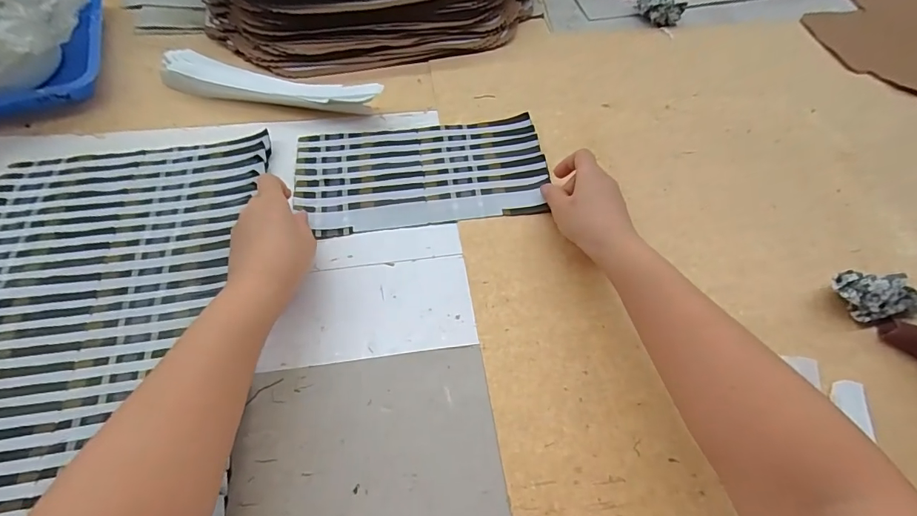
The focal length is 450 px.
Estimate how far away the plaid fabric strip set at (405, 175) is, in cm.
47.3
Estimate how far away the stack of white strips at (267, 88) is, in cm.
51.4
